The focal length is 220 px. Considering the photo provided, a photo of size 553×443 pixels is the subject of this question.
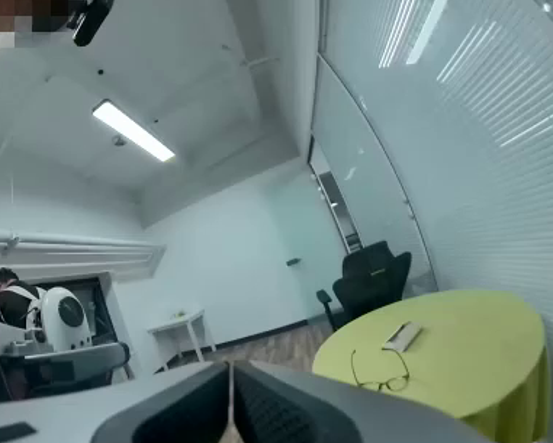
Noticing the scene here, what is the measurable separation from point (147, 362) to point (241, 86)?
4153mm

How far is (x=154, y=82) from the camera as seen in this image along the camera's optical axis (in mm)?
2118

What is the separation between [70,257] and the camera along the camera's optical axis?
1.728m

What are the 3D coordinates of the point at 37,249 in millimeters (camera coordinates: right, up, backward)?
(-2177, -182, -1246)

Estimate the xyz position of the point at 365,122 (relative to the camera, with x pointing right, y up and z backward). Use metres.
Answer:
(0.601, 0.658, -1.418)

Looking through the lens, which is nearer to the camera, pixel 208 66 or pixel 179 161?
pixel 208 66

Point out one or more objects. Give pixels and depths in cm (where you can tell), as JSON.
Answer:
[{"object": "glasses", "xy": [395, 382]}, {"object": "case", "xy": [407, 337], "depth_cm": 66.3}]

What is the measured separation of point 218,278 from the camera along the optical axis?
3.345 metres

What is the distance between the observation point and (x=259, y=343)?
3013 millimetres

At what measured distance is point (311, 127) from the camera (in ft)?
8.389

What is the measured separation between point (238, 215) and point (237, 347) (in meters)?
2.151

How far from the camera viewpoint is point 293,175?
3.519 metres

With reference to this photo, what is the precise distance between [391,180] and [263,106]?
9.343 feet

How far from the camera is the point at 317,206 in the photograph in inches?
133.91

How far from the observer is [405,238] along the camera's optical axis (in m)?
1.450

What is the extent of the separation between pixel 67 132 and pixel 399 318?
11.579 feet

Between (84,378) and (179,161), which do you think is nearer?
(84,378)

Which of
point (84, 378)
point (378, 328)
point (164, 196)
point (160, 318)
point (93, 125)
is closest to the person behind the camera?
point (84, 378)
